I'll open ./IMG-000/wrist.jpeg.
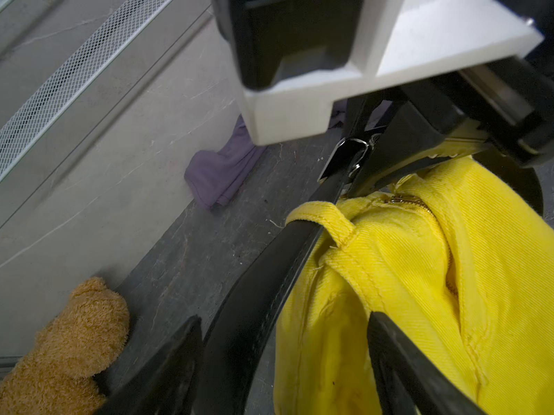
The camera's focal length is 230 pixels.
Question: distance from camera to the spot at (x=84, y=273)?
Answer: 50.4 cm

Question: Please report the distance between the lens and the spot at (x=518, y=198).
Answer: 14.1 cm

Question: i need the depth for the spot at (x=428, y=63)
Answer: 6.1 cm

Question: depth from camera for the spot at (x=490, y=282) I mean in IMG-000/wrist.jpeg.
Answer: 14.8 cm

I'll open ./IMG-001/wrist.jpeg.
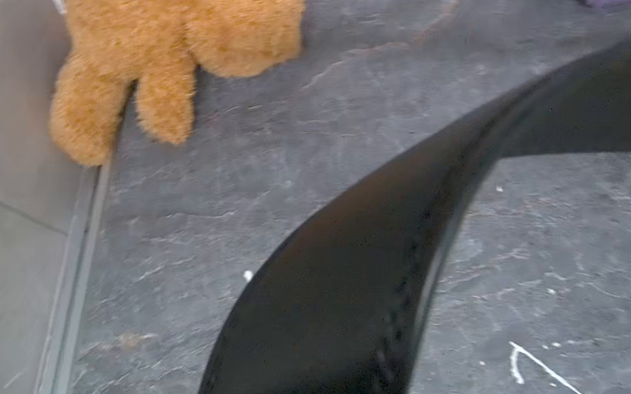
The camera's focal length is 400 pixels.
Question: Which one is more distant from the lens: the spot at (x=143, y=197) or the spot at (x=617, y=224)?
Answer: the spot at (x=143, y=197)

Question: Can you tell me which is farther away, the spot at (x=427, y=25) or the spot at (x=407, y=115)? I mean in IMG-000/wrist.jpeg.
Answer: the spot at (x=407, y=115)

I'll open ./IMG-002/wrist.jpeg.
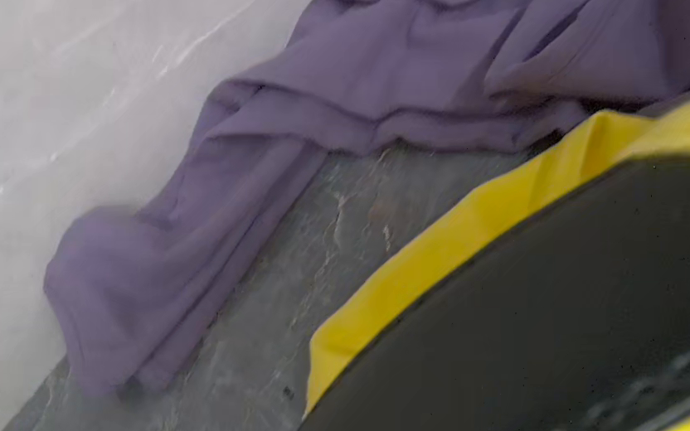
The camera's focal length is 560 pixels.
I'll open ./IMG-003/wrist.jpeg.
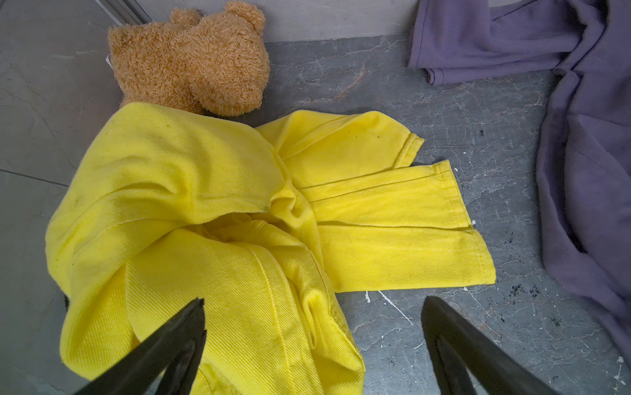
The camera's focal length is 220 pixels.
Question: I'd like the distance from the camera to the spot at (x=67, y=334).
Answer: 13.2 cm

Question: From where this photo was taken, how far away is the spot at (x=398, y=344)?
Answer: 26.6 cm

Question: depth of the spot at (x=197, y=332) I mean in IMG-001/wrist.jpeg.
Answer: 31.7 cm

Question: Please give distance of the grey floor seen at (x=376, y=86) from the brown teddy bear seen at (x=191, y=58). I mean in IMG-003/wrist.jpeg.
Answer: 26.6 cm

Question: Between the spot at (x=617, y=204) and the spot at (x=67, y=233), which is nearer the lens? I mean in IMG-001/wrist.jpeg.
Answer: the spot at (x=617, y=204)

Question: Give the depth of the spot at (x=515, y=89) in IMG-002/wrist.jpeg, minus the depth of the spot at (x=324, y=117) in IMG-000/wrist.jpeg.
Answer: 26.8 cm

